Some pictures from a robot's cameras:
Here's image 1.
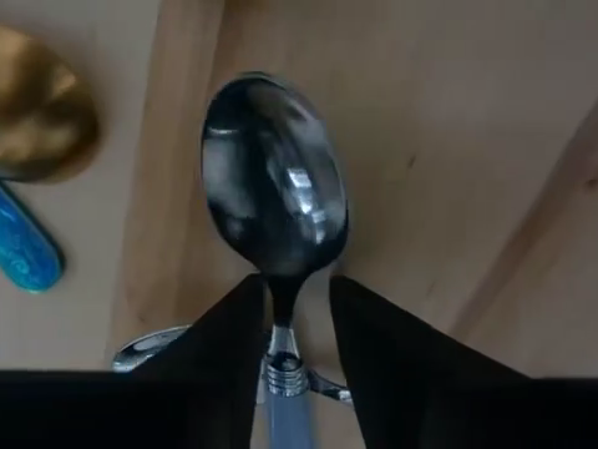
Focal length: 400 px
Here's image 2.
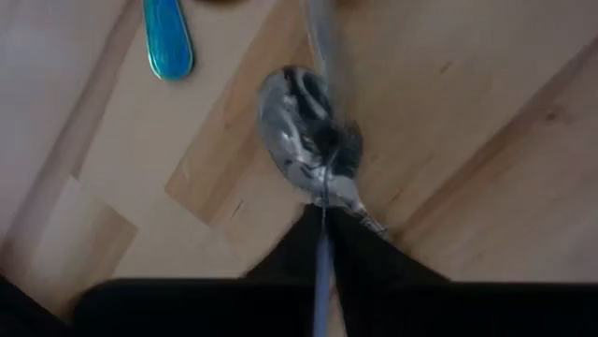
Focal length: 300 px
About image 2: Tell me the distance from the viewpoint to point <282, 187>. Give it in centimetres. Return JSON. {"answer_cm": 13}
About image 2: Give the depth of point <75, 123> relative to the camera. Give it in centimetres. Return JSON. {"answer_cm": 14}
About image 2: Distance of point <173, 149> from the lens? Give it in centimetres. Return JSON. {"answer_cm": 13}
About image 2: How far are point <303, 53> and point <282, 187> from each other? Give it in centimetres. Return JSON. {"answer_cm": 5}
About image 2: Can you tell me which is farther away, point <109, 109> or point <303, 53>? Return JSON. {"answer": "point <109, 109>"}
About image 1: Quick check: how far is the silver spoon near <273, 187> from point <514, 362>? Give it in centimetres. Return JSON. {"answer_cm": 8}
